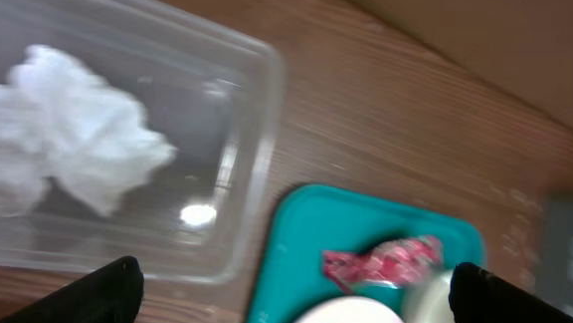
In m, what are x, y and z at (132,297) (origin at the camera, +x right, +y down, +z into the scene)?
(-0.043, 0.038, 0.093)

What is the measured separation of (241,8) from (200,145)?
0.153 m

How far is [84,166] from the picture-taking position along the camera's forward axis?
0.281 metres

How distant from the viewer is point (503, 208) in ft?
1.543

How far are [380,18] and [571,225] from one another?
0.407m

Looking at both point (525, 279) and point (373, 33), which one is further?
point (525, 279)

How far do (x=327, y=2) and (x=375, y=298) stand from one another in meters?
0.363

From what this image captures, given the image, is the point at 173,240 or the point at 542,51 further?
the point at 542,51

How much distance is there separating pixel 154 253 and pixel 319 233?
0.176 meters

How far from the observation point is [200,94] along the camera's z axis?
1.076 ft

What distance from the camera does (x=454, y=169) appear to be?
439 millimetres

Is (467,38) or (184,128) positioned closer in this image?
(184,128)

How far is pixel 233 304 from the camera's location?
347 millimetres

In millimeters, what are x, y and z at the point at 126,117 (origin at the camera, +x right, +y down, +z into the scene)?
(-144, -40, 296)

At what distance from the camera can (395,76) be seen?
0.407 meters

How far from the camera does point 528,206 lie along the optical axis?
487 mm

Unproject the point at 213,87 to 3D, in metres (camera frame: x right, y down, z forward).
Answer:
(-0.074, -0.075, 0.331)

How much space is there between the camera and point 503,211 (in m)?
0.470

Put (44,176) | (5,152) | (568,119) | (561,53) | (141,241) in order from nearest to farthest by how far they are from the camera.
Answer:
(5,152)
(44,176)
(141,241)
(561,53)
(568,119)

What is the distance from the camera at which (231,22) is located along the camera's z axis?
0.343 metres

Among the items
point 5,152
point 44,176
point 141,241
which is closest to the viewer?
point 5,152

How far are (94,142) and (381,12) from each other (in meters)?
0.342

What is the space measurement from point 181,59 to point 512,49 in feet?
1.223
